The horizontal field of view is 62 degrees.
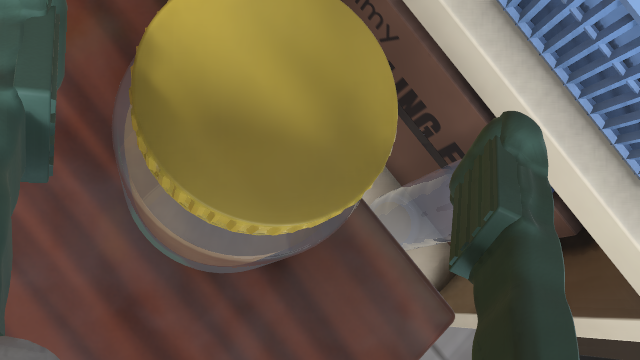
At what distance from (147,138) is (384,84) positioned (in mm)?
70

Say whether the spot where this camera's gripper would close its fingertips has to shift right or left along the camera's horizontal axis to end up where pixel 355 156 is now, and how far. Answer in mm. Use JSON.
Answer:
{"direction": "right", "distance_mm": 19}

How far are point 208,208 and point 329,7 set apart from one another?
0.071 m

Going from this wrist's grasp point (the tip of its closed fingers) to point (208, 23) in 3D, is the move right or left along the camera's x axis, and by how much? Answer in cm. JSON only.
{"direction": "left", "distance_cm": 2.2}

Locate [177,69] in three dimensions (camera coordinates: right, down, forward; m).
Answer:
(-0.038, -0.030, 0.143)

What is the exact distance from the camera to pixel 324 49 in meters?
0.158

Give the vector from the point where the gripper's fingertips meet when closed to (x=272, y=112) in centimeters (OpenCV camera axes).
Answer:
(-0.5, 0.3, 1.5)

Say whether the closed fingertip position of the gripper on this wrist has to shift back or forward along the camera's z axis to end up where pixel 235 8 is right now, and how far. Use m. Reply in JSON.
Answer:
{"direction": "forward", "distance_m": 0.018}

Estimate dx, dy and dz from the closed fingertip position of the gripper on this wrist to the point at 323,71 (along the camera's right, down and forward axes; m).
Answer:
(0.010, -0.010, 0.022)

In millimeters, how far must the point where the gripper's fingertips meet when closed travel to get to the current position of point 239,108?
18

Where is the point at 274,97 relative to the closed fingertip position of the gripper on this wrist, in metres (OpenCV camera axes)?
(-0.004, -0.001, 0.016)

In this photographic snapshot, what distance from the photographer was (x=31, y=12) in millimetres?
102

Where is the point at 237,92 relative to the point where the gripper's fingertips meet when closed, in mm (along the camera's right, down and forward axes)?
(-14, -2, 13)

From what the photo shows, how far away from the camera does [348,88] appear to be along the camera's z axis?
15.7 cm

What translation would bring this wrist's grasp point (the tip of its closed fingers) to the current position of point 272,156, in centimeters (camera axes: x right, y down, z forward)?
(-0.4, 1.5, 1.2)

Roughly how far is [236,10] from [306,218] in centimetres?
6.2

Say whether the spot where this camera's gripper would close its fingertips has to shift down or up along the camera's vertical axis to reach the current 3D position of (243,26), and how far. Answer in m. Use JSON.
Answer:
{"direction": "up", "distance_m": 0.022}

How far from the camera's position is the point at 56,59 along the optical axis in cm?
9.8

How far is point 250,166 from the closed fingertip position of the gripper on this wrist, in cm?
2.3

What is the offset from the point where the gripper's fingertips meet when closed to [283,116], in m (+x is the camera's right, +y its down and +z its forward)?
(-0.002, 0.004, 0.016)
